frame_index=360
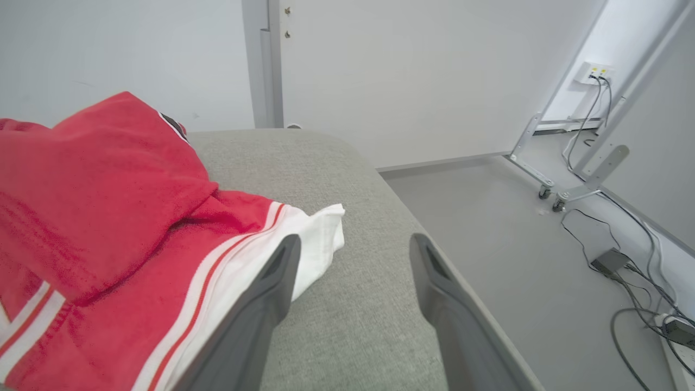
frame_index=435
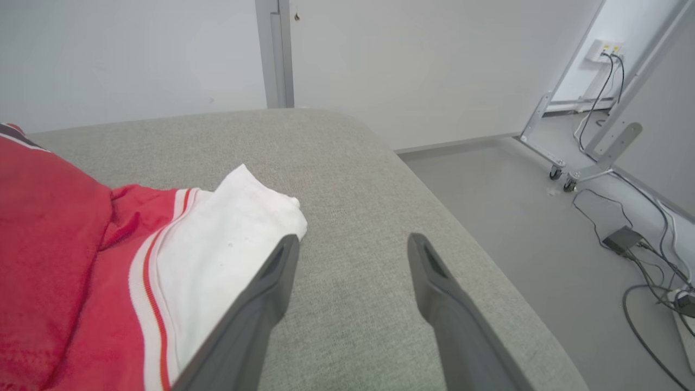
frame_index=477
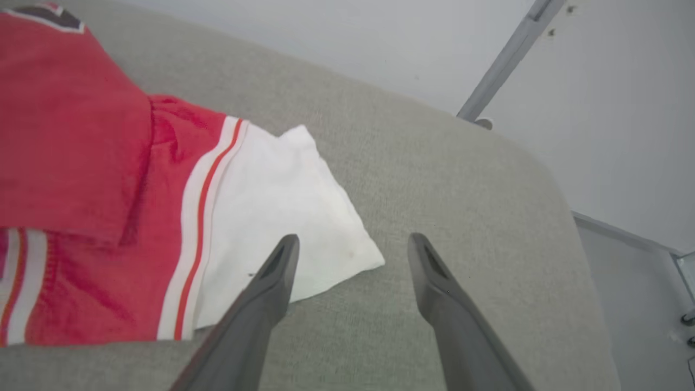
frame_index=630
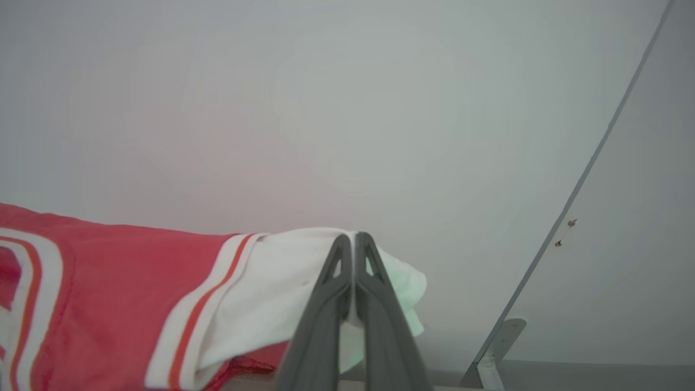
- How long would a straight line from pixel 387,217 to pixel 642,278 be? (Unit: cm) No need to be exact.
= 43
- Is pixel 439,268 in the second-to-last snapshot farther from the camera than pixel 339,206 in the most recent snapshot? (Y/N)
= N.
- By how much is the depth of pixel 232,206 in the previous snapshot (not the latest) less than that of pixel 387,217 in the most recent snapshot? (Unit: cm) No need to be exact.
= 10
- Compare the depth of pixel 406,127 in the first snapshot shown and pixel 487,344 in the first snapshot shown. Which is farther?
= pixel 406,127 in the first snapshot shown
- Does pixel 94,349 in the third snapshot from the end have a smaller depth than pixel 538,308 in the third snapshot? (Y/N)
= Y.
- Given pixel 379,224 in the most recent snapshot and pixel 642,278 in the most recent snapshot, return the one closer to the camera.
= pixel 379,224 in the most recent snapshot
